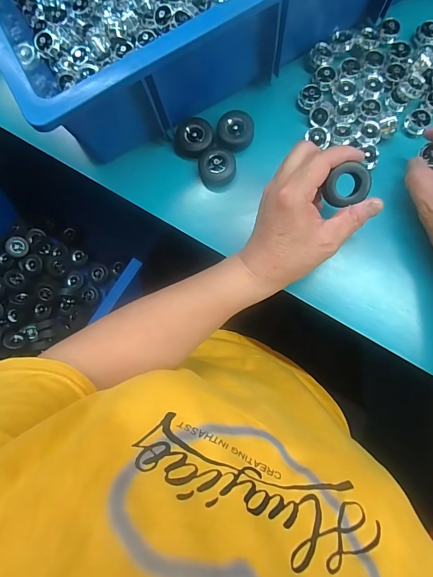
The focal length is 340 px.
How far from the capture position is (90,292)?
59.3 cm

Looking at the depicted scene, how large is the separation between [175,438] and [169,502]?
35 millimetres

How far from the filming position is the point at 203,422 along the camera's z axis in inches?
8.38

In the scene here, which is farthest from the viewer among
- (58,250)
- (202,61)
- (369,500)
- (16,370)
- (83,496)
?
(58,250)

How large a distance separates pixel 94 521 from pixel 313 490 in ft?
0.40

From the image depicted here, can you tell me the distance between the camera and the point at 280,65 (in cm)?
35.9

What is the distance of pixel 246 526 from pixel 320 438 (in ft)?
0.35

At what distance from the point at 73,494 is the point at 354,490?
16.5 cm

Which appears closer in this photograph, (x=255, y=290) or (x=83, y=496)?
(x=83, y=496)

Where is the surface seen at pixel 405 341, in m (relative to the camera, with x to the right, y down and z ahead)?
(0.177, 0.049, 0.318)

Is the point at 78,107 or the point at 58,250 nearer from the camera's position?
the point at 78,107

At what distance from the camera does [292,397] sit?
0.32m

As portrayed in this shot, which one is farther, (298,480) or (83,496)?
(298,480)

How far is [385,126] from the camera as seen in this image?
0.33m

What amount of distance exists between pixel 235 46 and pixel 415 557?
42.7 cm

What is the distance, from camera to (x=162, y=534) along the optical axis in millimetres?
154

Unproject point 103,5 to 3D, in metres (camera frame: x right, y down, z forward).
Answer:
(-0.124, -0.310, 0.371)

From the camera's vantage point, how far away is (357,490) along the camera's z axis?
0.21 meters

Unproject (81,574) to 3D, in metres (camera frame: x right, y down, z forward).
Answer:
(-0.054, 0.114, 0.136)

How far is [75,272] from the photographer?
1.964 ft

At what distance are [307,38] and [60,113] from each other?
10.22 inches

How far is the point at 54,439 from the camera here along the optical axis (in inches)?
7.33

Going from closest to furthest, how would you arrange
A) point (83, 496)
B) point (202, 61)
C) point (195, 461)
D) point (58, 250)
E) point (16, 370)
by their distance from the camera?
point (83, 496) → point (195, 461) → point (16, 370) → point (202, 61) → point (58, 250)
